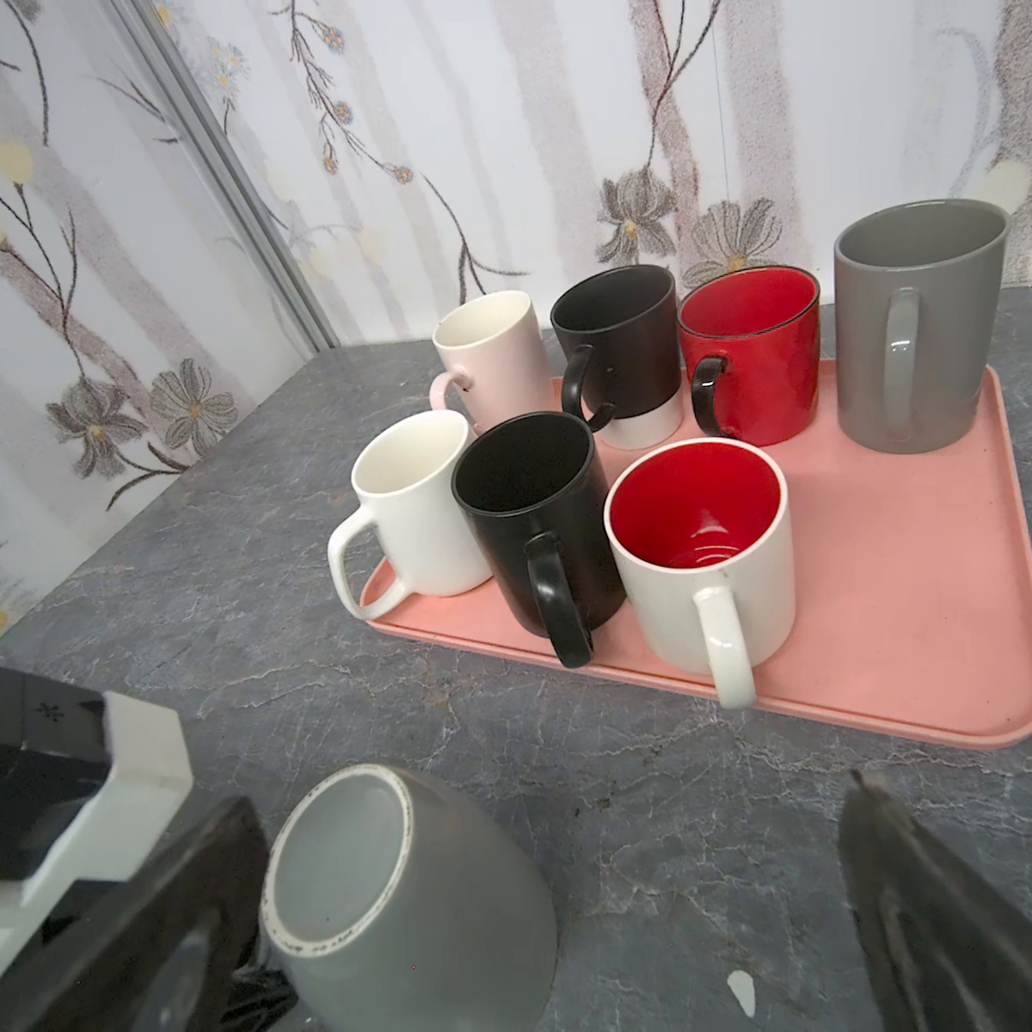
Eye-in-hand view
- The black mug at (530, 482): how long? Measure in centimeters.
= 12.3
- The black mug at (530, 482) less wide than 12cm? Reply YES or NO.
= YES
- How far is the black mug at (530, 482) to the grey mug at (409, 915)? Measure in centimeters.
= 22.2
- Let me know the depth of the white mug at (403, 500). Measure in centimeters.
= 34.2
